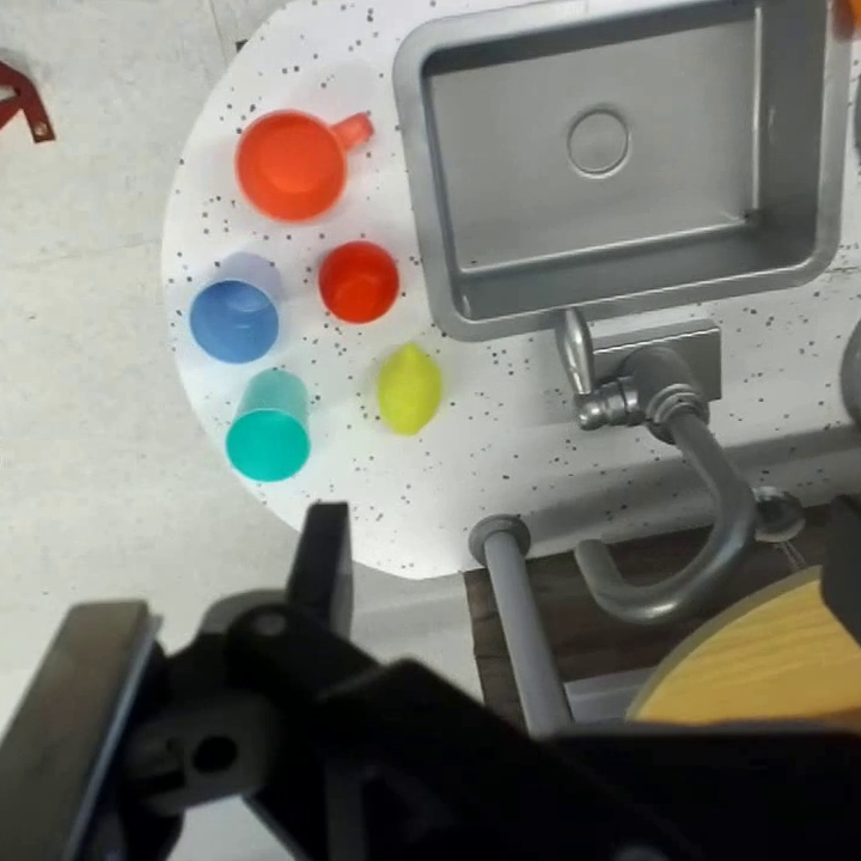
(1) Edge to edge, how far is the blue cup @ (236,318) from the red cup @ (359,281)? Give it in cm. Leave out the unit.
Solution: 2.2
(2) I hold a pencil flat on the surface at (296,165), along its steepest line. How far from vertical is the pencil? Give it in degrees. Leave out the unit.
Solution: 86
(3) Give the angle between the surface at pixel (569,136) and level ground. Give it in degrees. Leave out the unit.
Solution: 3
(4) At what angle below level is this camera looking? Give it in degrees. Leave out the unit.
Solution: 64
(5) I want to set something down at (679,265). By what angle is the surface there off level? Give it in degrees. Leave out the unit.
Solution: 81
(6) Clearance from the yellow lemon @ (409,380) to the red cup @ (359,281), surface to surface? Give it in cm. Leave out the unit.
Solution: 2.7
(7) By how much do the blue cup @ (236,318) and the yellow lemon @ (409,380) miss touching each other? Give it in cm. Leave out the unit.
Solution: 7.0
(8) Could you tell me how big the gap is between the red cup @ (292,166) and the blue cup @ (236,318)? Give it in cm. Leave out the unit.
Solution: 3.2
